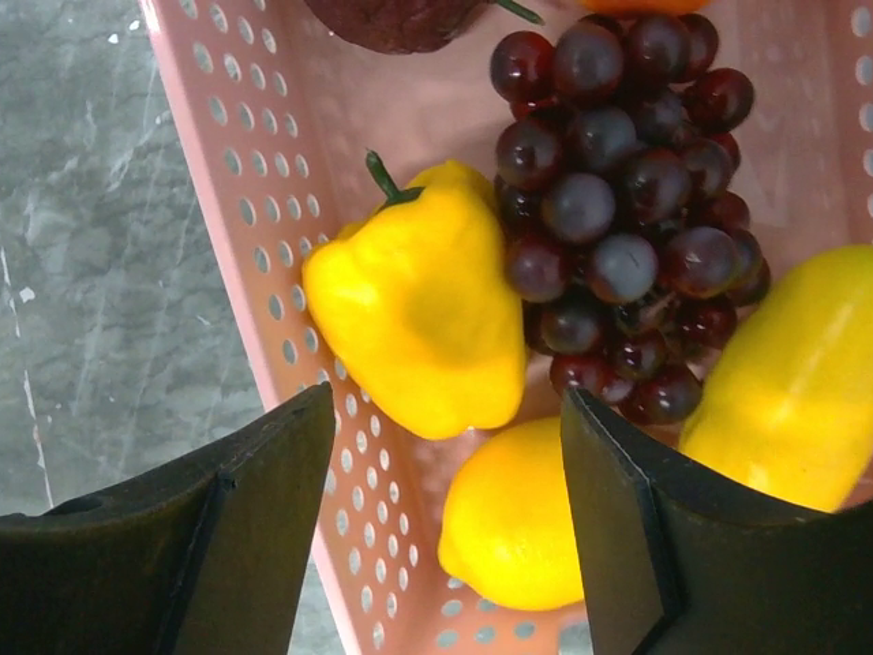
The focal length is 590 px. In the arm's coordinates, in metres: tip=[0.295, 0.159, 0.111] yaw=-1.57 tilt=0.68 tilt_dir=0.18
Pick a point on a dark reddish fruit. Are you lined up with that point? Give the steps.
Dark reddish fruit: at (707, 317)
Spot straight below the gripper: (470, 358)
Gap right in the image ≈ 0.080 m
Gap up in the image ≈ 0.008 m
Image right, in the arm's axes = (cos(yaw), sin(yaw)) = (cos(-1.57), sin(-1.57)) = (0.001, -1.000)
Image up, in the arm's axes = (-sin(yaw), cos(yaw)) = (1.000, 0.001)
Move = gap right × image right + gap up × image up = 0.080 × (0.001, -1.000) + 0.008 × (1.000, 0.001) = (0.008, -0.080) m
New position = tip + move = (0.295, 0.159) + (0.008, -0.080) = (0.303, 0.079) m
Distance to move = √(0.008² + (-0.080)²) = 0.080 m
Lined up (within 0.02 m)? 0.080 ≥ 0.02, so no
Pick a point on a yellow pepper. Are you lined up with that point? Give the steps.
Yellow pepper: at (413, 303)
Spot straight below the gripper: (470, 358)
Gap right in the image ≈ -0.016 m
Gap up in the image ≈ 0.018 m
Image right, in the arm's axes = (cos(yaw), sin(yaw)) = (cos(-1.57), sin(-1.57)) = (0.001, -1.000)
Image up, in the arm's axes = (-sin(yaw), cos(yaw)) = (1.000, 0.001)
Move = gap right × image right + gap up × image up = -0.016 × (0.001, -1.000) + 0.018 × (1.000, 0.001) = (0.018, 0.016) m
New position = tip + move = (0.295, 0.159) + (0.018, 0.016) = (0.313, 0.175) m
Distance to move = √(0.018² + 0.016²) = 0.024 m
Lined up (within 0.02 m)? 0.024 ≥ 0.02, so no
